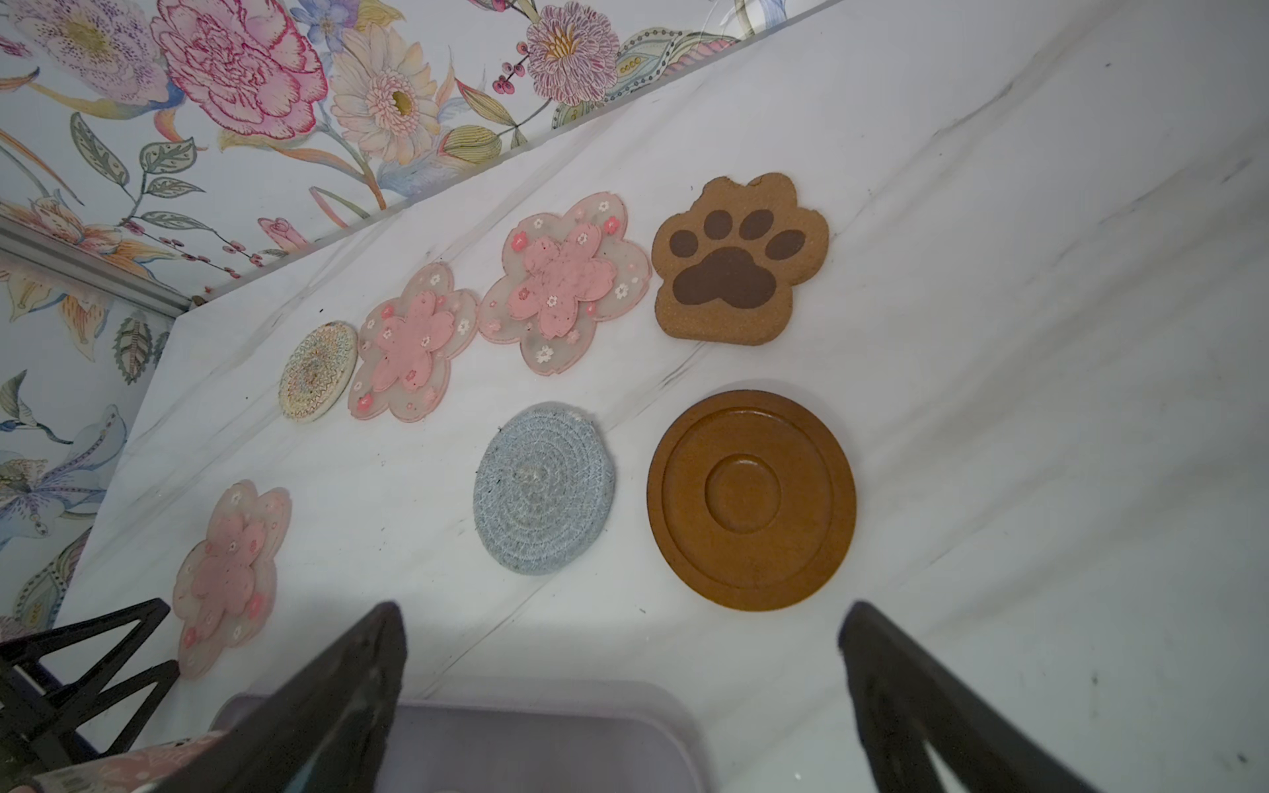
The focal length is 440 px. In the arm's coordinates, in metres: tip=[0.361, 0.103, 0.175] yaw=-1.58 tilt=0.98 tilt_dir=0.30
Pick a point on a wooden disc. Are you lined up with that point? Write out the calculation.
Wooden disc: pixel (752, 497)
Where the gripper would land if it went straight down: (738, 611)
Gap right in the image: about 0.014 m
Gap up in the image: about 0.052 m
Image right, in the arm's axes = (cos(yaw), sin(yaw)) = (cos(-1.58), sin(-1.58)) = (-0.009, -1.000)
Image up, in the arm's axes = (-sin(yaw), cos(yaw)) = (1.000, -0.009)
Move = gap right * image right + gap up * image up = 0.014 * (-0.009, -1.000) + 0.052 * (1.000, -0.009) = (0.052, -0.014) m
Target = tip + move = (0.361, 0.103) + (0.052, -0.014) = (0.413, 0.089) m
Distance to move = sqrt(0.052^2 + (-0.014)^2) = 0.054 m
Lined up (within 0.02 m)? 0.054 >= 0.02, so no
